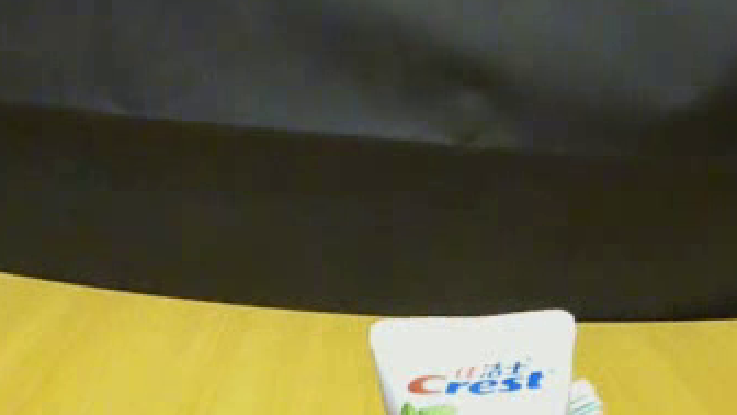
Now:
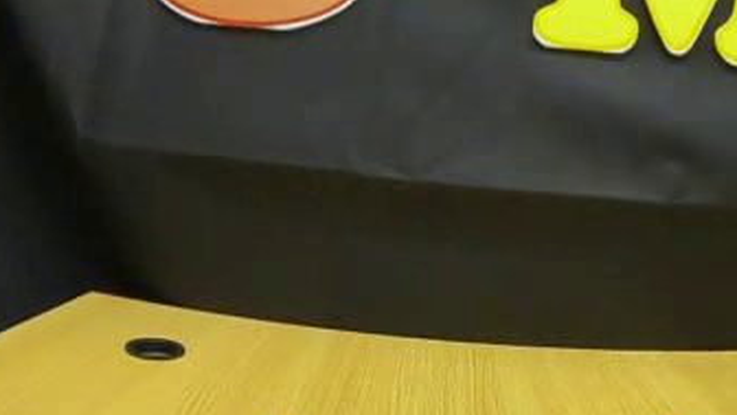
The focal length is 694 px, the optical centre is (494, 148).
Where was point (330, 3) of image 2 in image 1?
out of view
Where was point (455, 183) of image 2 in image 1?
[190, 119]
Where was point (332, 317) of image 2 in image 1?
[74, 275]
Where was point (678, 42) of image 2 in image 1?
out of view
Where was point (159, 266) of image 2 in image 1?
out of view
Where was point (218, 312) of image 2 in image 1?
out of view
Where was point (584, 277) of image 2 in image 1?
[354, 232]
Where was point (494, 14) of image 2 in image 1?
out of view
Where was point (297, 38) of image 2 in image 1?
out of view
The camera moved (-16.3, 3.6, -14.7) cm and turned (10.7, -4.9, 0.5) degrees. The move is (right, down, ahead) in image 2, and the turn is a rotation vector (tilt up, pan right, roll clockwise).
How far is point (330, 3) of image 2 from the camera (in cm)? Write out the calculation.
In image 1: out of view, so can't triangulate
Depth by eye ≈ 68.3 cm
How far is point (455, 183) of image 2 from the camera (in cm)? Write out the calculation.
In image 1: (190, 119)
Lens distortion: too large to triangulate
Depth by eye ≈ 69.4 cm
